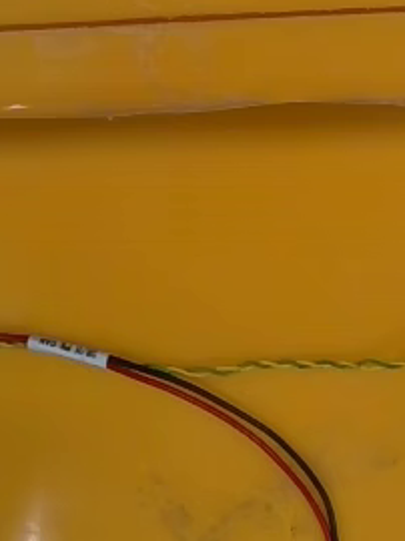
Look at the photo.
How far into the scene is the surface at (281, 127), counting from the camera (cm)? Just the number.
20.7
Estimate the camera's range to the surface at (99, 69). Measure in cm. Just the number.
14.3
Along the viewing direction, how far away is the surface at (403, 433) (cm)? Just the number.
23.2
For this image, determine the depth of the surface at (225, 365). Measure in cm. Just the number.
23.0
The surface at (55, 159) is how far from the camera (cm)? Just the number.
21.6
